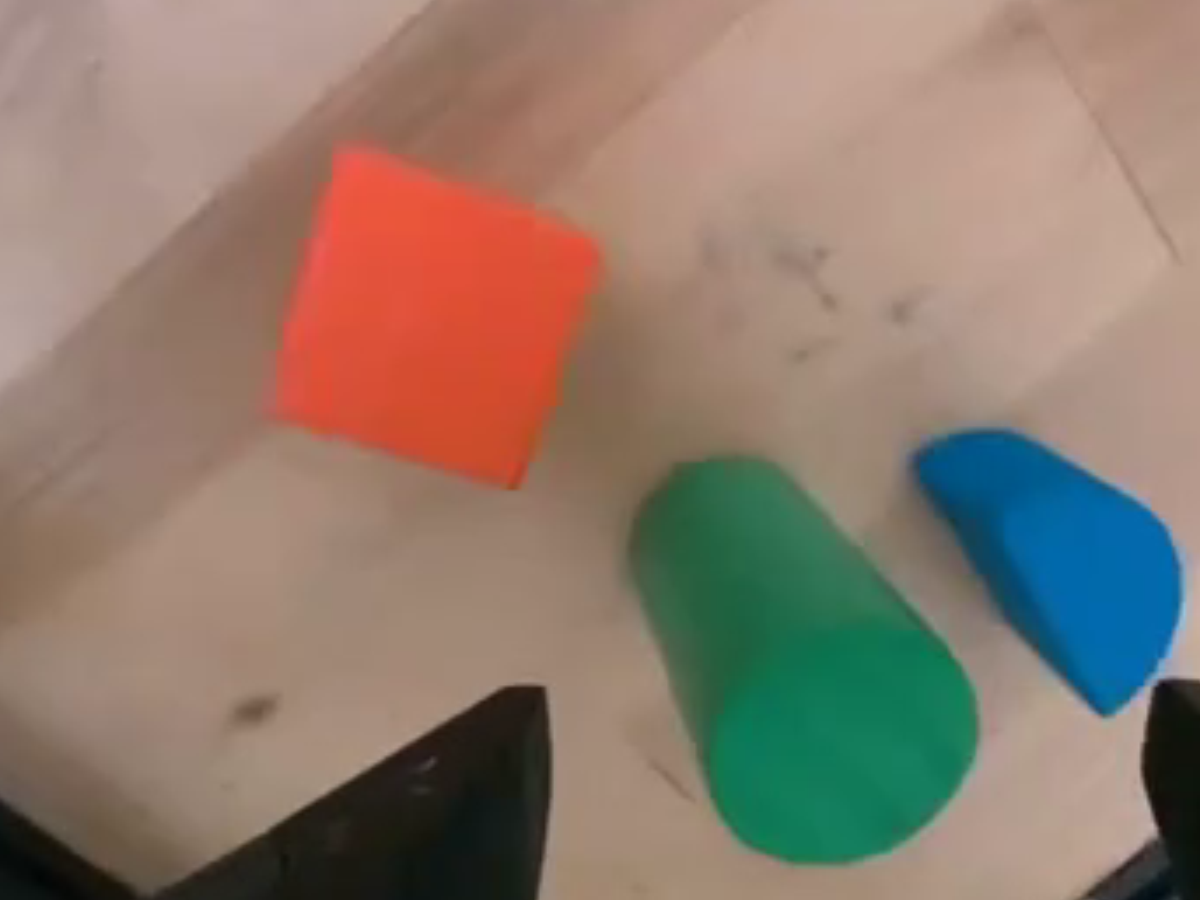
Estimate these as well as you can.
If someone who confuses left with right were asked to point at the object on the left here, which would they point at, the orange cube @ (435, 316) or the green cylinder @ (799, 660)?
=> the green cylinder
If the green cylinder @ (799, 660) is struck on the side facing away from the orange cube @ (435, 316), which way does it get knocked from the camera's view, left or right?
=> left
